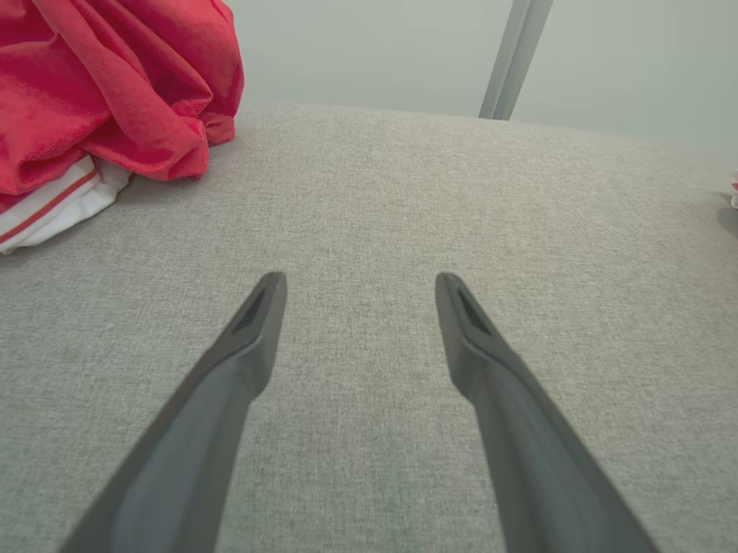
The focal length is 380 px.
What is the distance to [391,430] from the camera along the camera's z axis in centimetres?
14.6

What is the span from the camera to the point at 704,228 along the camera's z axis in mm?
263

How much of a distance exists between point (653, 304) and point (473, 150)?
0.554ft

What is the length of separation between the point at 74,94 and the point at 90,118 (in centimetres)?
1.4

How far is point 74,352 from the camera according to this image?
0.147 meters

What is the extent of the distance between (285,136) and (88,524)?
0.925 feet

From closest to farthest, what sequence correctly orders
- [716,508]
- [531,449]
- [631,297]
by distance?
[531,449] < [716,508] < [631,297]

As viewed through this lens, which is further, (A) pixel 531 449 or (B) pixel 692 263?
(B) pixel 692 263

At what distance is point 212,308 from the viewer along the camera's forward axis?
17.0cm

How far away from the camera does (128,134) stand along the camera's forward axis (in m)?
0.188

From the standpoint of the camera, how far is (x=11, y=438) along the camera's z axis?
124 mm

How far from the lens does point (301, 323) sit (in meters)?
0.170

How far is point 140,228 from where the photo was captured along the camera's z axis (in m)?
0.199

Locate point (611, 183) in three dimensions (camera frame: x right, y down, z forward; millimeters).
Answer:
(184, -71, 291)

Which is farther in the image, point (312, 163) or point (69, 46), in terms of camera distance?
point (312, 163)

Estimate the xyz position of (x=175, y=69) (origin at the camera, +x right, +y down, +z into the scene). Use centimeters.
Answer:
(-11.2, -12.1, 20.7)

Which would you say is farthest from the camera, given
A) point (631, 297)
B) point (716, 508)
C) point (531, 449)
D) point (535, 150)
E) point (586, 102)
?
point (586, 102)

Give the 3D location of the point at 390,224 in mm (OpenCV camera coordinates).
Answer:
(12, -31, 225)

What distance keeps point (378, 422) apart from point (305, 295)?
67 millimetres

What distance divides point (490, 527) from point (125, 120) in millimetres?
239

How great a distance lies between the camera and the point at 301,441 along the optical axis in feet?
0.455

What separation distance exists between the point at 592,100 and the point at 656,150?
0.419 meters

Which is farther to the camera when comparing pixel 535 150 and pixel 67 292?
pixel 535 150
